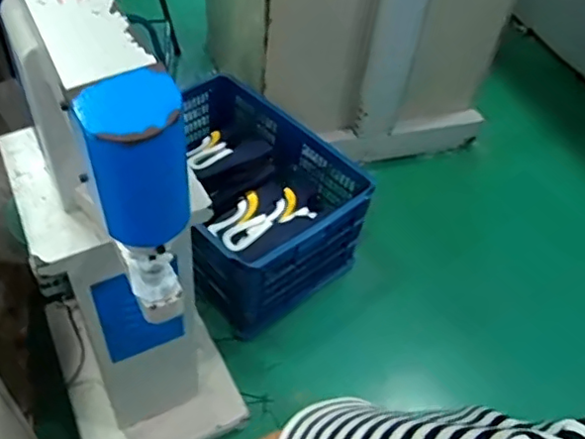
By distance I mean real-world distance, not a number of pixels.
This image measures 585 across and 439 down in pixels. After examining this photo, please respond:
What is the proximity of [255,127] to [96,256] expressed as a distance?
2.963 ft

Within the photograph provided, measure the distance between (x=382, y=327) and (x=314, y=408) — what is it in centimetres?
123.0

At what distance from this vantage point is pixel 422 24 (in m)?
1.594

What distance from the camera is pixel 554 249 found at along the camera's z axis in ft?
6.648

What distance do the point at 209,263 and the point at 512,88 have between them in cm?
117.3

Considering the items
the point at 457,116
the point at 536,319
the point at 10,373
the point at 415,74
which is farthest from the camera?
the point at 536,319

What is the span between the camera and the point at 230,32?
173.3 centimetres

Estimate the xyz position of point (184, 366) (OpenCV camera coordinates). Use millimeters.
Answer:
(-233, 310, 1222)

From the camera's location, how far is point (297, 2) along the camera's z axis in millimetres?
1465

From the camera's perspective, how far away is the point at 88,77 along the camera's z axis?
50.3 centimetres

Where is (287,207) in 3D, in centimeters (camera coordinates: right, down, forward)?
(-2.0, -3.0, 146.4)

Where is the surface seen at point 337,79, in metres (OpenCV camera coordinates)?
(0.114, -0.390, 1.654)

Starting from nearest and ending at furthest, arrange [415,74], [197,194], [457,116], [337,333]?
[197,194], [337,333], [415,74], [457,116]

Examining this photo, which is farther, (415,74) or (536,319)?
(536,319)

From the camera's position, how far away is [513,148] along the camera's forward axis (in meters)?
1.921

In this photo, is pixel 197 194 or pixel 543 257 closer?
pixel 197 194

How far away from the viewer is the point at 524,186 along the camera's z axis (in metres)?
1.945

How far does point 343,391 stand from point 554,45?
5.097ft

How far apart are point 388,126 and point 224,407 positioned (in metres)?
0.966

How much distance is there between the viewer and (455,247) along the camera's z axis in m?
2.084

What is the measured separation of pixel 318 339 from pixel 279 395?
0.613 ft

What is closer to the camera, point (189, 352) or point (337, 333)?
point (189, 352)

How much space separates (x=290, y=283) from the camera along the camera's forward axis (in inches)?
55.84
